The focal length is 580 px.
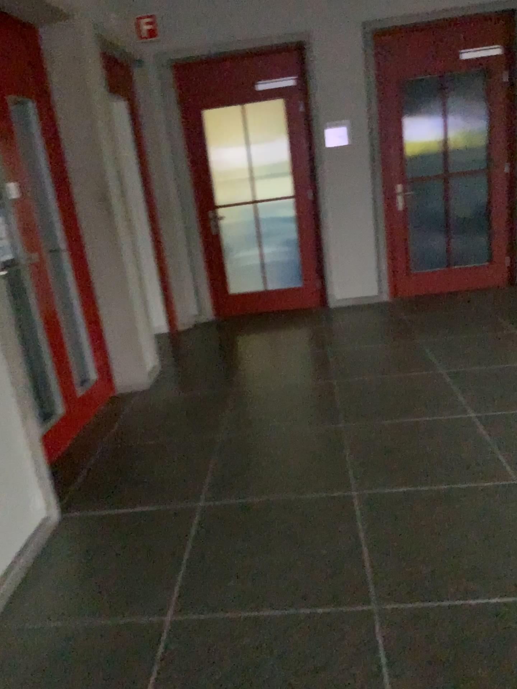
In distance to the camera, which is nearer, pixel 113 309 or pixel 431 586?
pixel 431 586

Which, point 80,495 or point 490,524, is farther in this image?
point 80,495

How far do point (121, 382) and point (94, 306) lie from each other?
57 centimetres

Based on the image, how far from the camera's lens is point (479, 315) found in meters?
4.76

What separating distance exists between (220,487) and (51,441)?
1057 mm

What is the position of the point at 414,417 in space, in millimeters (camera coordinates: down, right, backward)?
(437, 857, -3146)

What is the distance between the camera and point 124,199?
4.22 m

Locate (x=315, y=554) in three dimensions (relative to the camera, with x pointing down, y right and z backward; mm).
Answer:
(815, 216, -2162)

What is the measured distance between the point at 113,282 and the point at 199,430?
1259 mm

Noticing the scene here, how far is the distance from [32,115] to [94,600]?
8.62ft

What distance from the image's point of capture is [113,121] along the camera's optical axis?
4164 millimetres

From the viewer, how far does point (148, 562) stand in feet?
7.34

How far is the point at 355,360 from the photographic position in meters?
4.09

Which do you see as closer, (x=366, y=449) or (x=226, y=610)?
(x=226, y=610)

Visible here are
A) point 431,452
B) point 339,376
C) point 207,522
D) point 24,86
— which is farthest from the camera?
point 339,376

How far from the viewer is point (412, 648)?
5.60 feet

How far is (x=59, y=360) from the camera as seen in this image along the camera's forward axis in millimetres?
3408

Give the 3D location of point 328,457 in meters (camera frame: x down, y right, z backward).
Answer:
(0.60, 0.35, -2.85)

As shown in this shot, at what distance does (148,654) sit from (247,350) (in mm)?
2982

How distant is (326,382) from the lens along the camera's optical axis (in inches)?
149

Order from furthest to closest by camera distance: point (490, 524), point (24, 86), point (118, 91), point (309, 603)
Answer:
point (118, 91) > point (24, 86) > point (490, 524) > point (309, 603)

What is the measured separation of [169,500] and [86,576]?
54cm

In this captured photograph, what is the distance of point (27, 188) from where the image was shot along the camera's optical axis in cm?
319
